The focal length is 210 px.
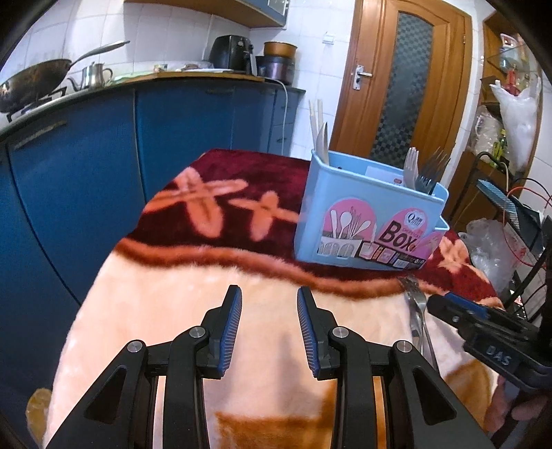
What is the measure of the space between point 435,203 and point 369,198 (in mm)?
81

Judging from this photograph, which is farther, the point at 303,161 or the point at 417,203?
the point at 303,161

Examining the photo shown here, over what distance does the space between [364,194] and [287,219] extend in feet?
0.40

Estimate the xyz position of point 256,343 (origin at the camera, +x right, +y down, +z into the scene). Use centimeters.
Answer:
(-1.1, 8.0, 14.6)

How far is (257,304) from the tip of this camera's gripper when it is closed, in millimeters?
49

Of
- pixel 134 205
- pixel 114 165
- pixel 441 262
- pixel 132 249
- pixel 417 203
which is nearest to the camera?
pixel 417 203

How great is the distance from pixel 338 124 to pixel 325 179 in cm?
134.7

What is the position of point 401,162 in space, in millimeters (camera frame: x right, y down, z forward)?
(889, -504, 1199)

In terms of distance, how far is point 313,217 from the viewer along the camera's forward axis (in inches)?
7.76

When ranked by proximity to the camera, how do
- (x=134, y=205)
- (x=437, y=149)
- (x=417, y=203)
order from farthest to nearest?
(x=437, y=149)
(x=134, y=205)
(x=417, y=203)

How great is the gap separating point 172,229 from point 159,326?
0.404 ft

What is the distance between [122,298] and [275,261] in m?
0.15

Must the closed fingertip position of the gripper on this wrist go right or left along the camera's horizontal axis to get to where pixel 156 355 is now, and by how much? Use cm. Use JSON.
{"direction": "left", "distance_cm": 4.5}

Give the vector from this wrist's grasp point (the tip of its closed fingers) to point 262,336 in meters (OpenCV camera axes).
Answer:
(-0.007, 0.042, 0.020)

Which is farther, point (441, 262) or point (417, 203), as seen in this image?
point (441, 262)

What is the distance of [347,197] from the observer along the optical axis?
0.572 ft

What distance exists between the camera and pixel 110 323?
0.432ft

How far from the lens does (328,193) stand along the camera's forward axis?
0.578 ft

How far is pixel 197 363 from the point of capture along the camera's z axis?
0.07m

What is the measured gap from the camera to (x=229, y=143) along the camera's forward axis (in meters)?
0.88

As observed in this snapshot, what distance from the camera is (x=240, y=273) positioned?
0.20m

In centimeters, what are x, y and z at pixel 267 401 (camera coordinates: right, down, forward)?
(-0.2, 11.1, 11.3)

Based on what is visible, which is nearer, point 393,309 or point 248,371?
point 248,371

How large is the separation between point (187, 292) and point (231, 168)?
0.891 feet

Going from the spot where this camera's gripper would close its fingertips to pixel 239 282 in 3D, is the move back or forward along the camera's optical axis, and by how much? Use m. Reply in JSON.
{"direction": "forward", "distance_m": 0.057}

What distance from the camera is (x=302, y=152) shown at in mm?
1547

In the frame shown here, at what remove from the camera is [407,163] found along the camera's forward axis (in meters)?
0.20
